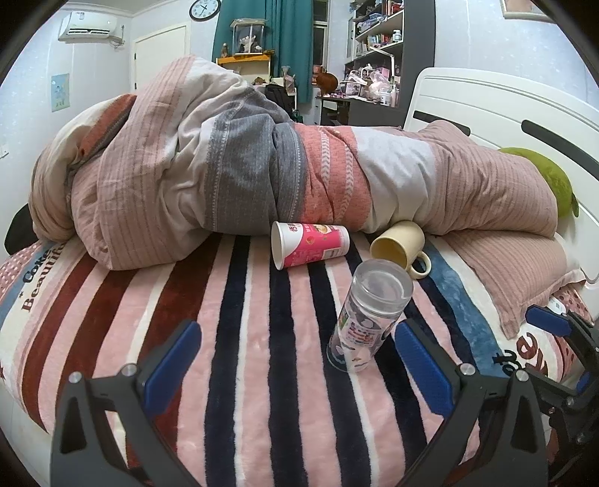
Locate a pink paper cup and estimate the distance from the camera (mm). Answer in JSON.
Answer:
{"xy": [309, 249], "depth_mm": 368}

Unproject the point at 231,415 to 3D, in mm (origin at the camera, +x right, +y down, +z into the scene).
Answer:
(-72, 176, 196)

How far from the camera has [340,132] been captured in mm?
405

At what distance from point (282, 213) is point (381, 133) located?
0.27 metres

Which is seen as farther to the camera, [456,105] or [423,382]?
[456,105]

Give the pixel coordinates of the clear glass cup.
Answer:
(365,318)

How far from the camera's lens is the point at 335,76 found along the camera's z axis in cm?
182.8

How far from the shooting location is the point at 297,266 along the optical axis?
398 mm

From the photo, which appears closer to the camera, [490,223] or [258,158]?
[258,158]

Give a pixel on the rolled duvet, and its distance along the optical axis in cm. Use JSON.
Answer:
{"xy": [224, 169], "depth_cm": 29.8}

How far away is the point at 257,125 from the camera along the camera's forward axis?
322 mm

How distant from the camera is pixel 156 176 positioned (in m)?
0.27

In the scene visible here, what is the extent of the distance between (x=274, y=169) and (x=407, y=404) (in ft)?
1.24

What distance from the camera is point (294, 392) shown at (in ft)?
0.74

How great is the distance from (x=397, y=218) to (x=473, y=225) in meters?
0.19

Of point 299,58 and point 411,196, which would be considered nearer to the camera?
point 411,196

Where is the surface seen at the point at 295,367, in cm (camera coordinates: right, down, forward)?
(-0.4, 13.7, 25.1)

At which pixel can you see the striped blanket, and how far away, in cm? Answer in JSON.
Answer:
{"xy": [243, 337], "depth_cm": 28.0}

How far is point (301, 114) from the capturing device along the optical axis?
2.51 meters

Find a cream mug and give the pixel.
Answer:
(402, 249)

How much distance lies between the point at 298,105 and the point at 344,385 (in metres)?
2.94

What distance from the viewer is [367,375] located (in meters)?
0.24
